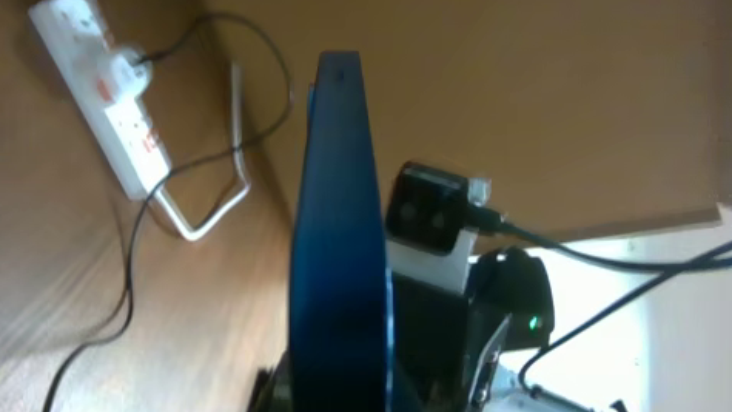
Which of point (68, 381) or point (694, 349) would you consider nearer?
point (68, 381)

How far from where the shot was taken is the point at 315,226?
2.85 inches

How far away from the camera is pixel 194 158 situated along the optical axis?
67.6 cm

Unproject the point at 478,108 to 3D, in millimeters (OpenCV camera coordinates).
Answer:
(192, -167, 861)

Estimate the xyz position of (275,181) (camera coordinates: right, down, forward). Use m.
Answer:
(-0.177, -0.049, 0.964)

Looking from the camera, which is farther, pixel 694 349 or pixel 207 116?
pixel 694 349

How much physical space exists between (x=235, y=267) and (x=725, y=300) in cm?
320.9

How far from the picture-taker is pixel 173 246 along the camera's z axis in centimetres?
58.2

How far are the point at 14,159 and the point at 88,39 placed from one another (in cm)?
14.8

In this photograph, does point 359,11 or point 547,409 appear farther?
point 359,11

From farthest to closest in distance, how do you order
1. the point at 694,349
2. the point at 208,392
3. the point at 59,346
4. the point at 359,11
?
the point at 694,349 > the point at 359,11 > the point at 208,392 > the point at 59,346

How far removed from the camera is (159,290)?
0.54 meters

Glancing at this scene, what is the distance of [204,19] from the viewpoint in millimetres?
795

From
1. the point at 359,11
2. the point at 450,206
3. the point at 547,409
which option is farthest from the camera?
the point at 359,11

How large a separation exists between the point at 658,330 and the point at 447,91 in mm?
2970

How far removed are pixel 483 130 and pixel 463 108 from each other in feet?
0.18

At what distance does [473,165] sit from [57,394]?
72.4 centimetres

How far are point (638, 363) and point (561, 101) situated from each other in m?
3.04

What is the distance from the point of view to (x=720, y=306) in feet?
9.81

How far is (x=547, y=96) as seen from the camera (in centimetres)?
83.7

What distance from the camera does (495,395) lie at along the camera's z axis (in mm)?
421

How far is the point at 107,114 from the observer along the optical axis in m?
0.47

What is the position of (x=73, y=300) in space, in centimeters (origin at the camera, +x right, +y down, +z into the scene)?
(-25.1, 8.0, 41.9)
